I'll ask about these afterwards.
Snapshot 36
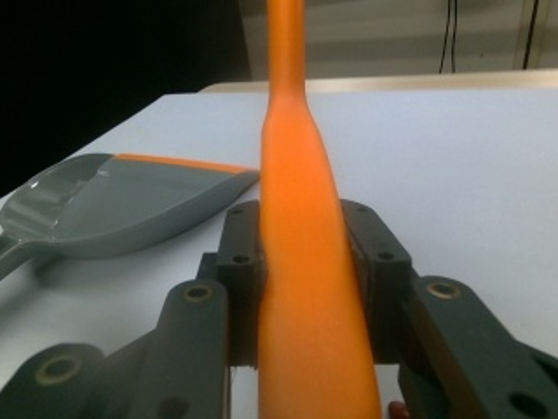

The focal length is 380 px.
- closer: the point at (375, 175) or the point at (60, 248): point at (60, 248)
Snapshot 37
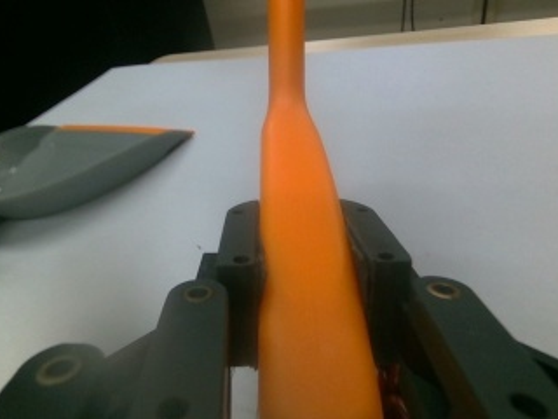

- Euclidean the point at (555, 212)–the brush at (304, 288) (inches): 6.0
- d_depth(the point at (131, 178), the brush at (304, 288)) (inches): 7.8
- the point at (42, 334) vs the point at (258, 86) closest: point at (42, 334)
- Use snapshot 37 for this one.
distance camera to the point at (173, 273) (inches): 7.7
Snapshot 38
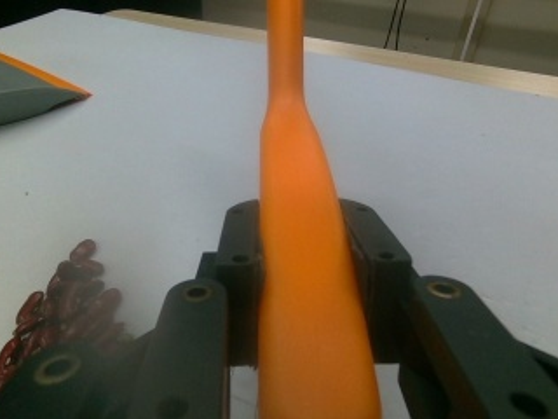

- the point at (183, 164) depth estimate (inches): 9.4
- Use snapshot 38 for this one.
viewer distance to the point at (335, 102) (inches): 11.8
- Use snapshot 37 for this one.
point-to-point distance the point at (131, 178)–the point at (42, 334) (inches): 5.0
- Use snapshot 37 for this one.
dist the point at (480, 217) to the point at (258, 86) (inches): 9.7
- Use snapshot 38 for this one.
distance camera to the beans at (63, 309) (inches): 6.2
